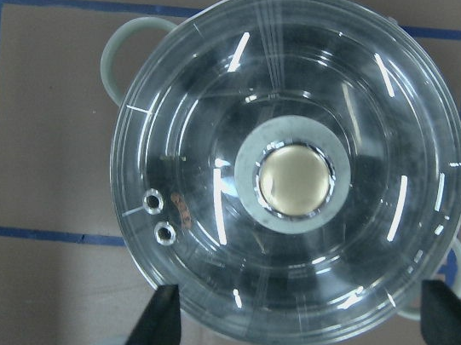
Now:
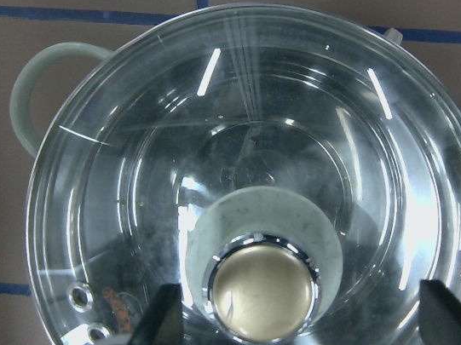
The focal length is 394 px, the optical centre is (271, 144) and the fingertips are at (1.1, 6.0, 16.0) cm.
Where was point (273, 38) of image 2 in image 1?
[297, 17]
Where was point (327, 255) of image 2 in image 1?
[339, 167]
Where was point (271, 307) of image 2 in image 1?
[300, 189]
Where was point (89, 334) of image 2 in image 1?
[158, 232]
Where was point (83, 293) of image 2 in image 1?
[156, 199]
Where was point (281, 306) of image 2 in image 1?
[307, 188]
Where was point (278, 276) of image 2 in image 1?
[305, 166]
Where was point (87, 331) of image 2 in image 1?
[156, 230]
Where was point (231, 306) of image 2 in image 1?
[272, 187]
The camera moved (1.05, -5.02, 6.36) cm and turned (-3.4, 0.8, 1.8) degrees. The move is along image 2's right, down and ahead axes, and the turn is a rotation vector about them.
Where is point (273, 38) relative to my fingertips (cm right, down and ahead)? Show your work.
Match in image 1: (297, 17)
Lens distortion: small
With the camera's turn undone = (297, 17) rotated by (3.4, -0.8, -1.8) degrees = (288, -10)
Shift in y = -10 - 38 = -48 px
Pixels from centre = -10 - 144 = -154 px
Depth = (focal length · move down - pixels from centre · move ahead) / shift = (394 · (-5.02) - (-154) · 6.36) / (-48) = (-1977.88 - (-979.44)) / (-48) = -998.44 / (-48) = 20.8 cm
Right of the camera = (x - centre x) · depth / focal length = (273 - 271) · 20.8 / 394 = 0.1 cm
Down from the camera = (y - centre y) · depth / focal length = (38 - 144) · 20.8 / 394 = -5.6 cm
From the fingertips = (right, down, depth) - fingertips = (0.1, -5.6, 20.8) - (1.1, 6.0, 16.0) = (-1.0, -11.6, 4.8) cm
If I closed now, would that point be between the fingertips? no
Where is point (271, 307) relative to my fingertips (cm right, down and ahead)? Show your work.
Match in image 1: (300, 189)
Lens distortion: small
With the camera's turn undone = (300, 189) rotated by (3.4, -0.8, -1.8) degrees = (295, 165)
Shift in y = 165 - 307 = -142 px
Pixels from centre = 165 - 144 = 21 px
Depth = (focal length · move down - pixels from centre · move ahead) / shift = (394 · (-5.02) - 21 · 6.36) / (-142) = (-1977.88 - 133.56) / (-142) = -2111.44 / (-142) = 14.9 cm
Right of the camera = (x - centre x) · depth / focal length = (271 - 271) · 14.9 / 394 = 0.0 cm
Down from the camera = (y - centre y) · depth / focal length = (307 - 144) · 14.9 / 394 = 6.2 cm
From the fingertips = (right, down, depth) - fingertips = (0.0, 6.2, 14.9) - (1.1, 6.0, 16.0) = (-1.1, 0.2, -1.1) cm
If I closed now, would that point be between the fingertips? yes
